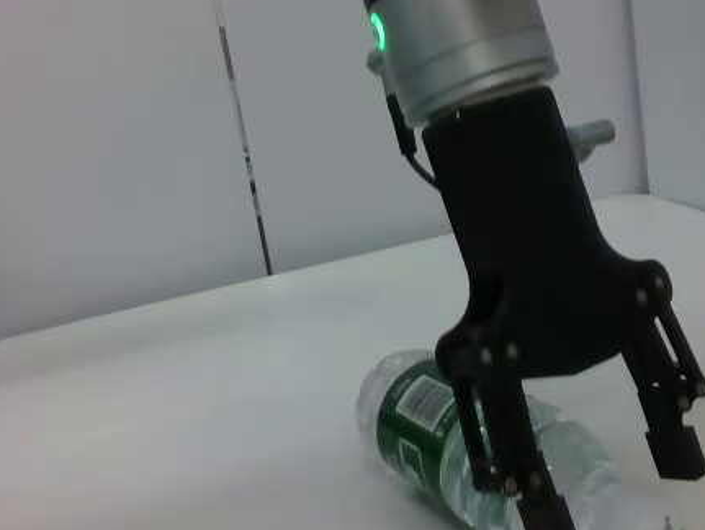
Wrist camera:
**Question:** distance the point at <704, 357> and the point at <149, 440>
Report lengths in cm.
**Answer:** Close to 32.2 cm.

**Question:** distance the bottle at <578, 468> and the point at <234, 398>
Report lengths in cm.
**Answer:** Close to 29.0 cm.

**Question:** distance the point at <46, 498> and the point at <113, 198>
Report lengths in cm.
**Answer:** Close to 34.5 cm.

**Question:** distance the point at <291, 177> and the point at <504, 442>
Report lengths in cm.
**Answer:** Close to 57.9 cm.

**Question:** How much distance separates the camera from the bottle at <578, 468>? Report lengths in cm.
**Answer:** About 37.7 cm.

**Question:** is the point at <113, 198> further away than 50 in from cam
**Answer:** no

